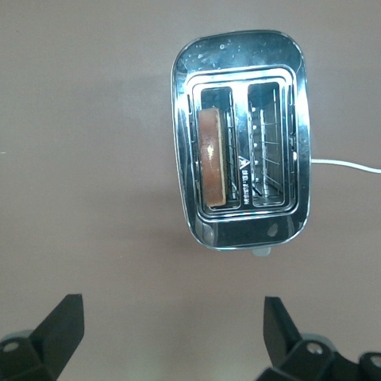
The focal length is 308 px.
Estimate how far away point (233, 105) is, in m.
0.344
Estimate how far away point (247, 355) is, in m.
0.610
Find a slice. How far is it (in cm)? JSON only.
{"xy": [211, 159], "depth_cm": 30.2}
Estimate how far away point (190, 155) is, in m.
0.354
